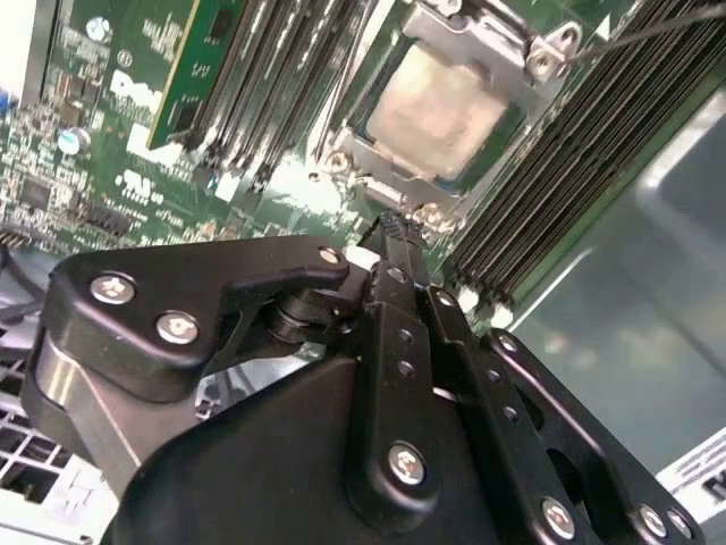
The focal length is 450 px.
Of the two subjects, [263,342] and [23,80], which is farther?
[23,80]

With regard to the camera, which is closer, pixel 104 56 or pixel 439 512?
pixel 439 512

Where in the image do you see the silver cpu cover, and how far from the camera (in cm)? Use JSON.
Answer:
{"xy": [499, 45], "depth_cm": 15.9}

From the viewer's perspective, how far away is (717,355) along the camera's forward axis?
5.26 inches

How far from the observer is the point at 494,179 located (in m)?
0.189

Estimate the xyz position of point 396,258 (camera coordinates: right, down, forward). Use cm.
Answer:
(1.2, -0.4, 14.7)

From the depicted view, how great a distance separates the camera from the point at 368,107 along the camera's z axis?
0.560 ft

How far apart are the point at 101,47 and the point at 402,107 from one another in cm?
11.3

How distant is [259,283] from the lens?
92 millimetres

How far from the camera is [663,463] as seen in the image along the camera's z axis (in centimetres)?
13.4

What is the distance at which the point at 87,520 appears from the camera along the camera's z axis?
18.6 cm

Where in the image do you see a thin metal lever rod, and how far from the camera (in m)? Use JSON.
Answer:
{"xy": [642, 28], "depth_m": 0.160}

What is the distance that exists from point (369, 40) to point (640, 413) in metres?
0.158

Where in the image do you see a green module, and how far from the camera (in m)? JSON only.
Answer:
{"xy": [182, 69], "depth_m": 0.140}

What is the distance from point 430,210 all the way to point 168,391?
146 millimetres

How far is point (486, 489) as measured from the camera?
0.073 m

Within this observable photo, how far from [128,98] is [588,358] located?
20.6cm

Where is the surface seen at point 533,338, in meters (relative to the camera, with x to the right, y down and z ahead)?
(0.080, 0.032, 0.209)

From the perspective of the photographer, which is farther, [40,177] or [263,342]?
[40,177]

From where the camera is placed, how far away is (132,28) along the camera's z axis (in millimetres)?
160
